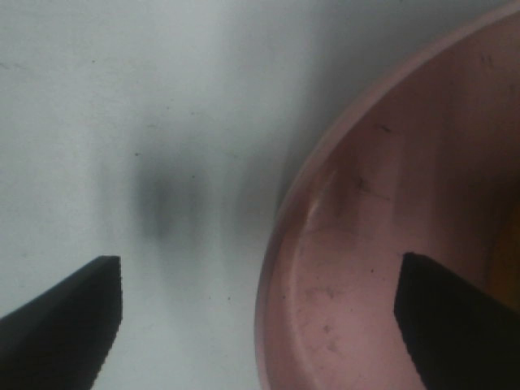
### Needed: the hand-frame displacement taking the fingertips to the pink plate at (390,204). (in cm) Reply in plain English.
The hand-frame displacement from the fingertips to the pink plate at (390,204) is 5.0 cm to the right, 0.9 cm up and 3.8 cm forward.

